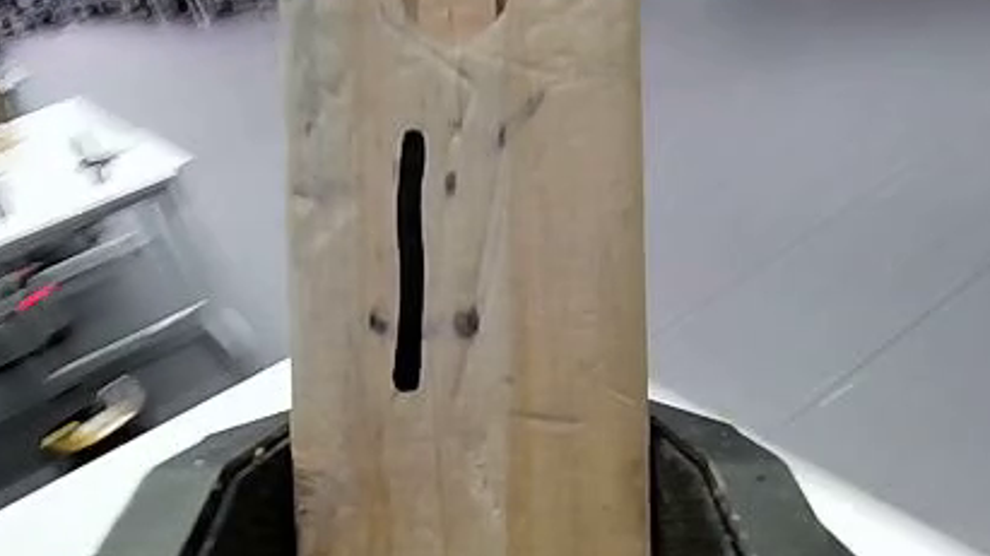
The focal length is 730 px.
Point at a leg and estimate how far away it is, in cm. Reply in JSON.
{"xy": [463, 256], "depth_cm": 7.9}
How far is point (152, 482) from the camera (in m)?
0.073
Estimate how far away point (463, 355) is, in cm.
7.9
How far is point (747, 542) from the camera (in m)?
0.063
